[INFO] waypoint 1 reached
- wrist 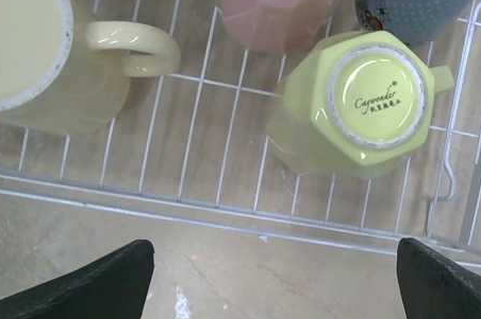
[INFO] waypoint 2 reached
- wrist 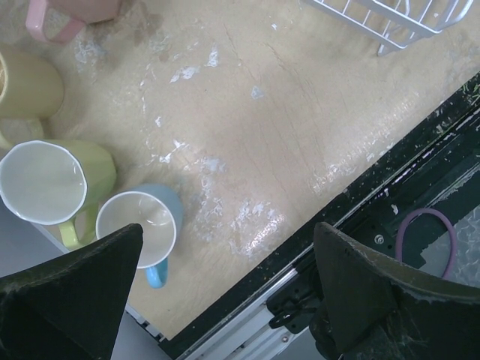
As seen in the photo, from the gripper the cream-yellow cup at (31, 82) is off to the left.
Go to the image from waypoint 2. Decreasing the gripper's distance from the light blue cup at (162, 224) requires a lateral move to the left.
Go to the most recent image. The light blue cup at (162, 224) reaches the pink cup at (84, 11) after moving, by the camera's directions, 0.054 m to the left, 0.237 m up and 0.100 m back.
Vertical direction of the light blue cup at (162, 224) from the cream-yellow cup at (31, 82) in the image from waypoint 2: down
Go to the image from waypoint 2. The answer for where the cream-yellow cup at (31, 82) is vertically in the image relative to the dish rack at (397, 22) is down.
